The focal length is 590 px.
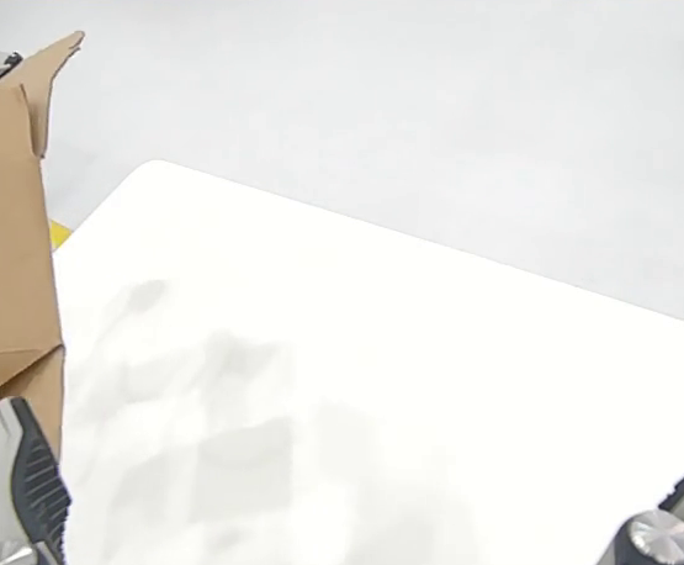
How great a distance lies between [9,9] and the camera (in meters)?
3.74

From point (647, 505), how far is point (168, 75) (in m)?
2.47

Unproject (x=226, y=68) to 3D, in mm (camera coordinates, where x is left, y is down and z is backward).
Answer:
(453, -793, -2305)

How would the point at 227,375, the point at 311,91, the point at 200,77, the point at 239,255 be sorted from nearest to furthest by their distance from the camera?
the point at 227,375 → the point at 239,255 → the point at 311,91 → the point at 200,77

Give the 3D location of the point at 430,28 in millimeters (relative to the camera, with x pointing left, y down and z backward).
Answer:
(-271, -822, -2010)

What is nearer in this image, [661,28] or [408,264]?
[408,264]

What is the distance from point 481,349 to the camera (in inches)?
16.53

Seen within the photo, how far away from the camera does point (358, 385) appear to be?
1.432ft

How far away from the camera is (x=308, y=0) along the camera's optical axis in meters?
2.44

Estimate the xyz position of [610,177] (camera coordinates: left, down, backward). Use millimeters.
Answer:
(-590, -239, -1338)

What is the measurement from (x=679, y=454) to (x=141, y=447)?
38.9cm

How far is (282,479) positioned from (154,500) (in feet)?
0.34

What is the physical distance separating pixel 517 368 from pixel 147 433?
296 millimetres

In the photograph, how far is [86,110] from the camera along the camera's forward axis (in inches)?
97.07

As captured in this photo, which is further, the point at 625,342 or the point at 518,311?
the point at 518,311

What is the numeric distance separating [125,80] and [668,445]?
8.604 feet

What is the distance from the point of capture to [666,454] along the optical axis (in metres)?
0.33

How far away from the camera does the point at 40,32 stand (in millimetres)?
3261

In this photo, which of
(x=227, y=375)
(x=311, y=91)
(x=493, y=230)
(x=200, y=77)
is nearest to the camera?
(x=227, y=375)

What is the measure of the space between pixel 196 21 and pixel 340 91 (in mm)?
1100

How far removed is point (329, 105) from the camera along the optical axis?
6.238 ft

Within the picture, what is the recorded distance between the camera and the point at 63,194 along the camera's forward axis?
2.10 meters

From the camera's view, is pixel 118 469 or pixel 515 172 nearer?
pixel 118 469
